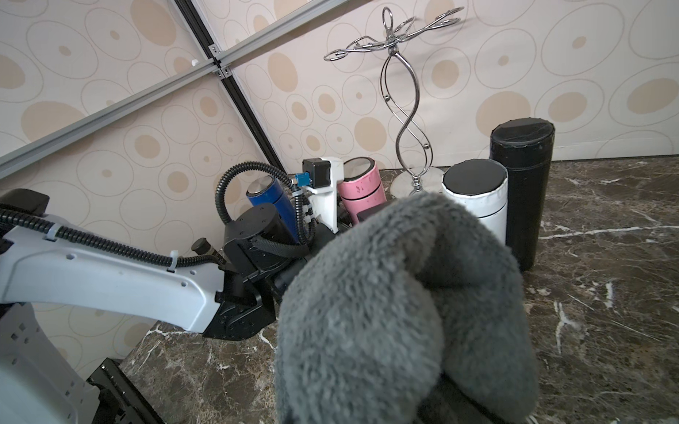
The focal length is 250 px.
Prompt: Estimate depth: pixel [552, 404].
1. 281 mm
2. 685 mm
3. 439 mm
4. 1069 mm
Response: 1. 281 mm

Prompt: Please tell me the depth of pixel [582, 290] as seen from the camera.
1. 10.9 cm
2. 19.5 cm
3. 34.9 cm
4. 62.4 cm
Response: 3. 34.9 cm

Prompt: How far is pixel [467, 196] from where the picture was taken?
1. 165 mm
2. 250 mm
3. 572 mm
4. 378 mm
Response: 2. 250 mm

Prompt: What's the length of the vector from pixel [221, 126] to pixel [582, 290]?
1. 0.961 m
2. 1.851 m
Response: 1. 0.961 m

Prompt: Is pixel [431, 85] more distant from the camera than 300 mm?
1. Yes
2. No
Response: 1. Yes

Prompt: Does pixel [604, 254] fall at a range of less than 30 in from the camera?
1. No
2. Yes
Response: 2. Yes

